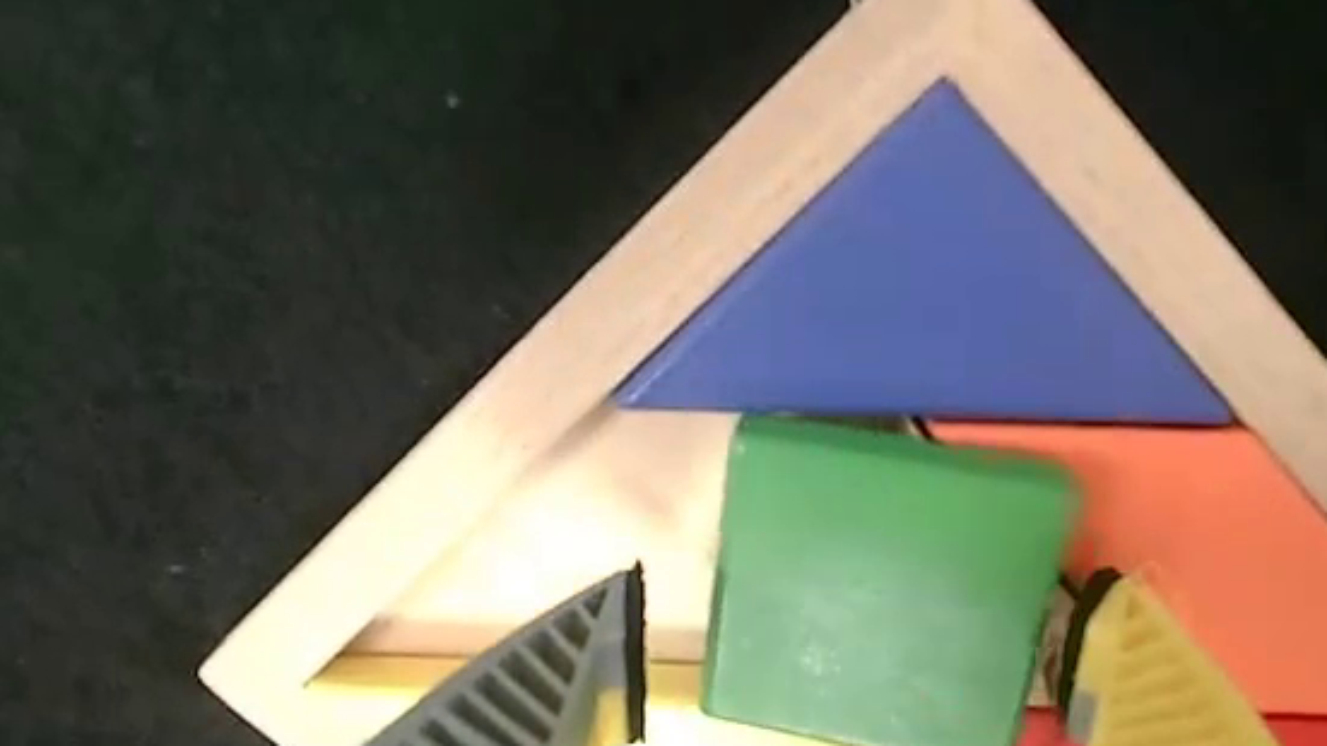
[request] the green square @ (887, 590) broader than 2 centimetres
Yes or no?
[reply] yes
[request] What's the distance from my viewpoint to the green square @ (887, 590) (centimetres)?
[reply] 13
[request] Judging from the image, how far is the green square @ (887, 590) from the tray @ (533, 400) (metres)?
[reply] 0.05
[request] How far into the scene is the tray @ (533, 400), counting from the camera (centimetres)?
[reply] 14
